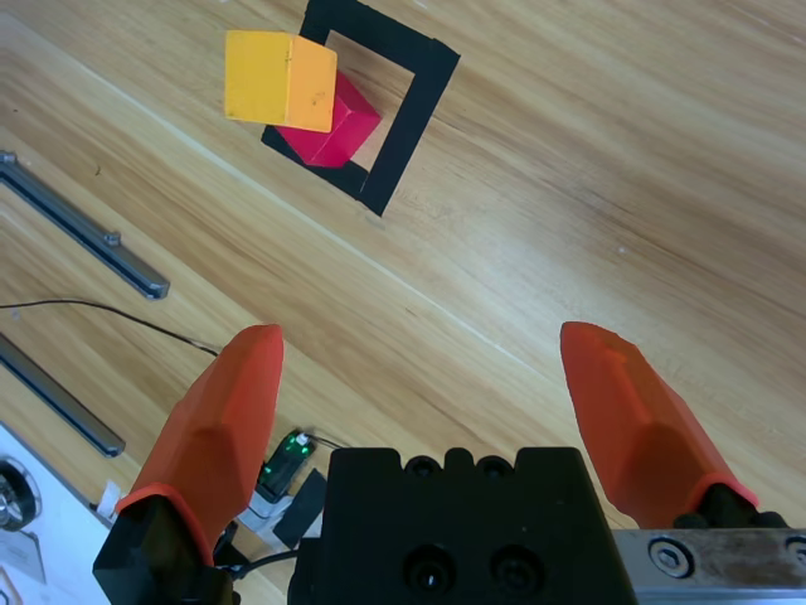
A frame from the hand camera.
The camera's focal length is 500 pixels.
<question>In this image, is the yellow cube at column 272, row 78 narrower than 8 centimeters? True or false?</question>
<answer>True.</answer>
